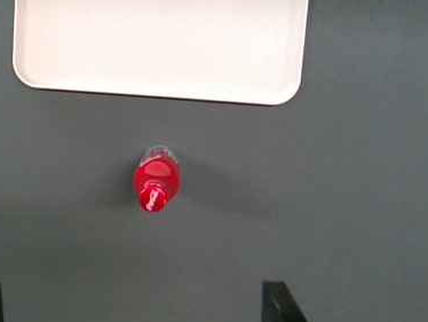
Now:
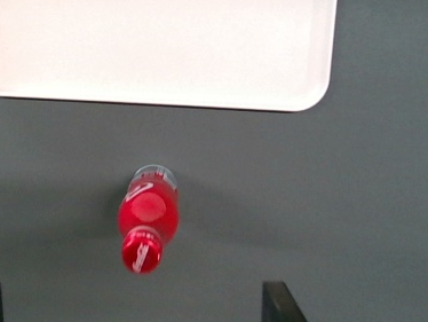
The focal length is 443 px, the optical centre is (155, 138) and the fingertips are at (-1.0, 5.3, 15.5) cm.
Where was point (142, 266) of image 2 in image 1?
[153, 206]
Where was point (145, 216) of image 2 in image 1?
[156, 173]
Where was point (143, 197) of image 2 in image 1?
[153, 163]
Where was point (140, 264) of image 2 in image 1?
[151, 204]
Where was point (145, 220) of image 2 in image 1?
[156, 175]
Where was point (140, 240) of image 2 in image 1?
[152, 187]
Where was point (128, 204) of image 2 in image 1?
[142, 168]
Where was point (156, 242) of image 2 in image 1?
[163, 190]
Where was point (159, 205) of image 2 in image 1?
[166, 169]
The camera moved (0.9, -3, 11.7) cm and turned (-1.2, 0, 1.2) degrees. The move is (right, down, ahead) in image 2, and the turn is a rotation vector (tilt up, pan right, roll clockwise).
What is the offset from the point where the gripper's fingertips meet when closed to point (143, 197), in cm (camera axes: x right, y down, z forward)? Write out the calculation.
Match in image 1: (153, 163)
Lens distortion: small
With the camera's turn undone = (153, 163) rotated by (1.2, 0, -1.2) degrees = (153, 154)
Shift in y = 154 - 197 = -43 px
Pixels from centre = 154 - 138 = 16 px
Depth = (focal length · move down - pixels from centre · move ahead) / shift = (443 · (-3) - 16 · 11.7) / (-43) = (-1329 - 187.2) / (-43) = -1516.2 / (-43) = 35.3 cm
Right of the camera = (x - centre x) · depth / focal length = (143 - 155) · 35.3 / 443 = -1.0 cm
Down from the camera = (y - centre y) · depth / focal length = (197 - 138) · 35.3 / 443 = 4.7 cm
From the fingertips = (right, down, depth) - fingertips = (-1.0, 4.7, 35.3) - (-1.0, 5.3, 15.5) = (0.0, -0.6, 19.8) cm
Between the fingers? no
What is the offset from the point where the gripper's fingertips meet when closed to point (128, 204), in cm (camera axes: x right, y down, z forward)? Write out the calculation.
Match in image 1: (142, 168)
Lens distortion: small
With the camera's turn undone = (142, 168) rotated by (1.2, 0, -1.2) degrees = (143, 159)
Shift in y = 159 - 204 = -45 px
Pixels from centre = 159 - 138 = 21 px
Depth = (focal length · move down - pixels from centre · move ahead) / shift = (443 · (-3) - 21 · 11.7) / (-45) = (-1329 - 245.7) / (-45) = -1574.7 / (-45) = 35.0 cm
Right of the camera = (x - centre x) · depth / focal length = (128 - 155) · 35.0 / 443 = -2.1 cm
Down from the camera = (y - centre y) · depth / focal length = (204 - 138) · 35.0 / 443 = 5.2 cm
From the fingertips = (right, down, depth) - fingertips = (-2.1, 5.2, 35.0) - (-1.0, 5.3, 15.5) = (-1.1, -0.1, 19.5) cm
Between the fingers? no
